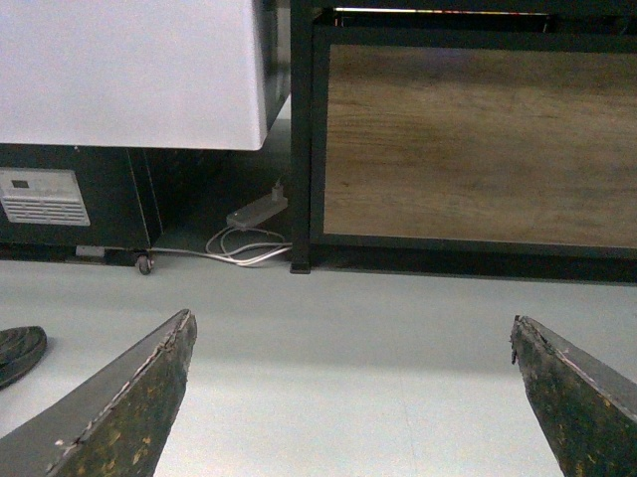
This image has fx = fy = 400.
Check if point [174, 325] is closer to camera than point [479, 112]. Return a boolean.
true
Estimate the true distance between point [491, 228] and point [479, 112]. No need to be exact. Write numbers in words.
eleven inches
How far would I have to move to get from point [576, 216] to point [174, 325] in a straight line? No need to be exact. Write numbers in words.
forty inches
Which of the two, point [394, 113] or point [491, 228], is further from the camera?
point [491, 228]
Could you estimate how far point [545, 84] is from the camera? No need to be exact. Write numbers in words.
thirty inches
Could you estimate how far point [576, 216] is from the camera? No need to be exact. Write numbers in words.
thirty-five inches
